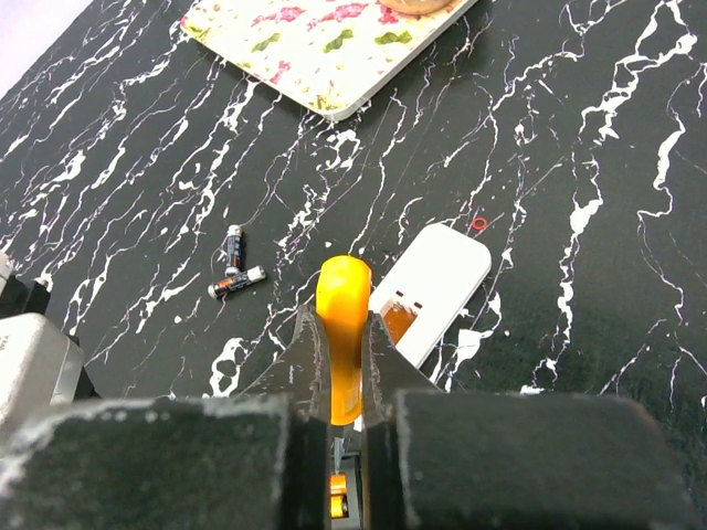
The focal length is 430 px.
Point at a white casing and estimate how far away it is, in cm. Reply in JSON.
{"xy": [445, 264], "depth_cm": 26.2}
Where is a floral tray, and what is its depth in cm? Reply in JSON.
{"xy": [325, 52], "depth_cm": 41.1}
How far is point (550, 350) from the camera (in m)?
0.24
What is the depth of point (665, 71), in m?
0.30
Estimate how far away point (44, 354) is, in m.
0.13
